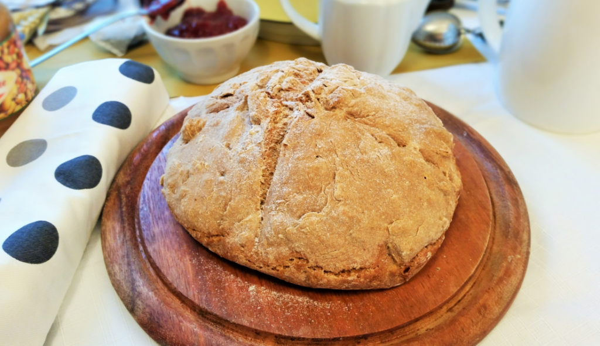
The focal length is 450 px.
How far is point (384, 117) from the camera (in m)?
0.294
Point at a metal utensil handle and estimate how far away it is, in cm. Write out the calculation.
Position in the image: (85, 34)
Opposite edges: (29, 64), (142, 9)
Span in pixels = sqrt((142 - 29)^2 + (64 - 9)^2) = 126 px
Physical span ≈ 13.2 cm
Distance = focal length * physical span / span in pixels = 450 * 13.2 / 126 = 47.1 cm
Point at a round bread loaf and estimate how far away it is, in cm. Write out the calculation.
Position in the image: (314, 176)
Opposite edges: (168, 154), (458, 195)
Span in pixels = sqrt((458 - 168)^2 + (195 - 154)^2) = 293 px
Physical span ≈ 18.3 cm
Distance = focal length * physical span / span in pixels = 450 * 18.3 / 293 = 28.1 cm
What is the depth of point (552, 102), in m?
0.380
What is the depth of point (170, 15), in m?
0.446
